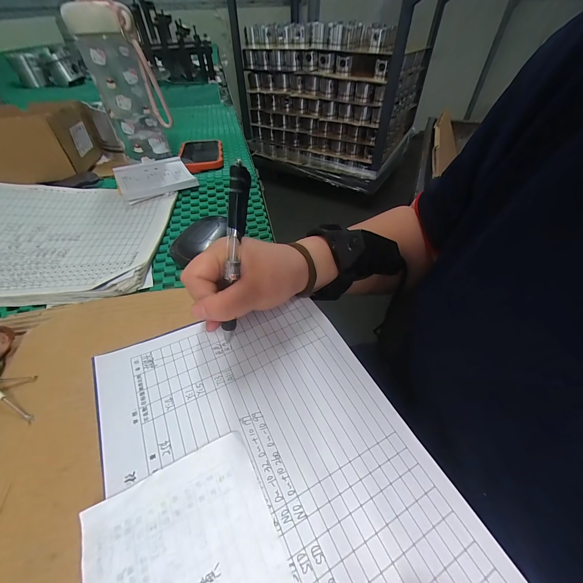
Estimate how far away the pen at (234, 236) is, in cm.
21.0
